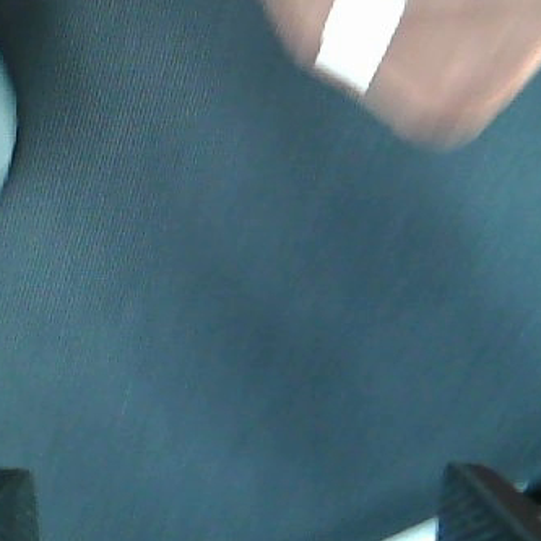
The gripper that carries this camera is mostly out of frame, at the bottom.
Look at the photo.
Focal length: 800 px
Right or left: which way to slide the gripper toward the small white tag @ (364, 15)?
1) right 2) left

1) right

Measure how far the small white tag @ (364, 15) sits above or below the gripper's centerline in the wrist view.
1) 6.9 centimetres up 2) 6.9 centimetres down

1) 6.9 centimetres up

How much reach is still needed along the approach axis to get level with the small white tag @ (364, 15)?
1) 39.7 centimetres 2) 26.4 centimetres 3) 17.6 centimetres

2) 26.4 centimetres

